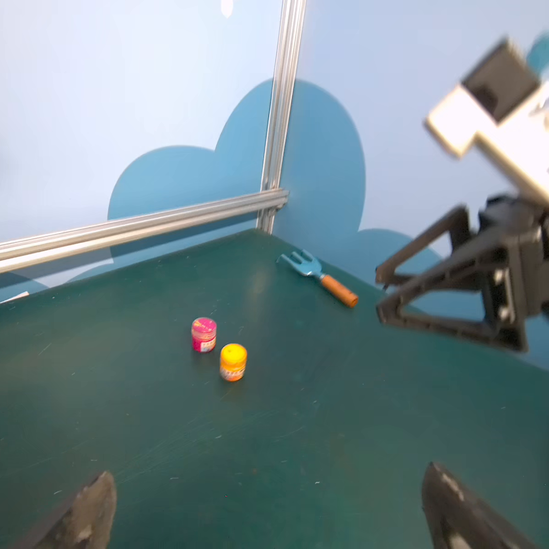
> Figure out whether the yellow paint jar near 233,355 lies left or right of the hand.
left
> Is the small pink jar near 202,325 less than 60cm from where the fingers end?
yes
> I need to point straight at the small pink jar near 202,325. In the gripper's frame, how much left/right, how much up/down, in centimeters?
left: 8.4cm, then down: 12.9cm
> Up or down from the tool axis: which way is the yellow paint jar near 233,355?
down
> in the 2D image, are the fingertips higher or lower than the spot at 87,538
higher
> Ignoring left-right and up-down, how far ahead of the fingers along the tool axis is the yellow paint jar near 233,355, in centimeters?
24.7cm
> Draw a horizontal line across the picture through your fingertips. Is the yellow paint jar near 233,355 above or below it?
above
